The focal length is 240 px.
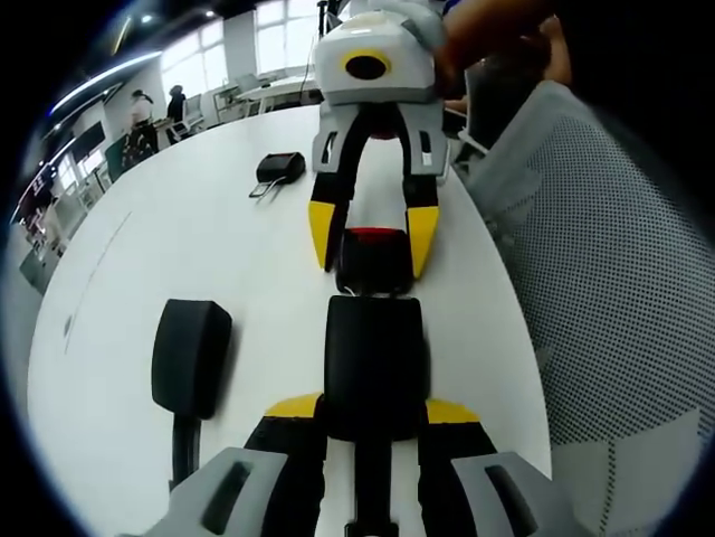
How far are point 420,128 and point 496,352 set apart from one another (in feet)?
0.524

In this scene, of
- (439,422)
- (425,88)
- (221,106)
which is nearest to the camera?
(439,422)

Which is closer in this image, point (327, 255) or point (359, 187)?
point (327, 255)

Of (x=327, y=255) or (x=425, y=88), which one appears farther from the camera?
(x=327, y=255)

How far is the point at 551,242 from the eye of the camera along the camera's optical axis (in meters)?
0.157

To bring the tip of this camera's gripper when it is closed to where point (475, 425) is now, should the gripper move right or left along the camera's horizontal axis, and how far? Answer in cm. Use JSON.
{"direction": "right", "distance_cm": 4.0}

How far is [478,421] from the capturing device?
0.079 meters

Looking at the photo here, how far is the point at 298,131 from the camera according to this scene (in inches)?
14.19

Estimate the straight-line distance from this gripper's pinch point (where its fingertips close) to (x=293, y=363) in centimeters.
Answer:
5.3

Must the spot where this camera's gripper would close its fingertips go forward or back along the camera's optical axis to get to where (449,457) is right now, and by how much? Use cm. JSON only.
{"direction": "back", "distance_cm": 5.3}

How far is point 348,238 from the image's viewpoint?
0.152m

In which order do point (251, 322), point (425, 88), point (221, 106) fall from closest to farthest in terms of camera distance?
point (425, 88)
point (251, 322)
point (221, 106)

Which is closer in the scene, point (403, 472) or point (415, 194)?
point (403, 472)

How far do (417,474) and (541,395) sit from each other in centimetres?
9.7

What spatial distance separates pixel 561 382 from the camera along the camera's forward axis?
0.124 m

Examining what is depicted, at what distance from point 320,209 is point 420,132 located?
8.9 cm

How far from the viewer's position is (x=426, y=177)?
13.8 cm

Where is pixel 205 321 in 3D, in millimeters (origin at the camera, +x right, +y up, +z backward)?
(-97, -21, -114)

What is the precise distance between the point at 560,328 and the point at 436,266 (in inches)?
4.57

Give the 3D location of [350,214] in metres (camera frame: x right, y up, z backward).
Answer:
(-0.017, 0.065, -0.209)

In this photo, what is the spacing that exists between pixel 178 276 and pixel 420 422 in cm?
22.6

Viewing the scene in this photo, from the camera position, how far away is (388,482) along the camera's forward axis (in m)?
0.078

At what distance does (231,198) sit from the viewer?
23.3cm

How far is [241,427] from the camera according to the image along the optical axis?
0.106m

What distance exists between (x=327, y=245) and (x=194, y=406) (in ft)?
0.447

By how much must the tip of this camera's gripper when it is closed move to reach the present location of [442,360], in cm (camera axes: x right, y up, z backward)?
(4.1, 1.3, -1.8)

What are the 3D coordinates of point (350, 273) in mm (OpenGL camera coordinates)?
(-12, 7, -146)
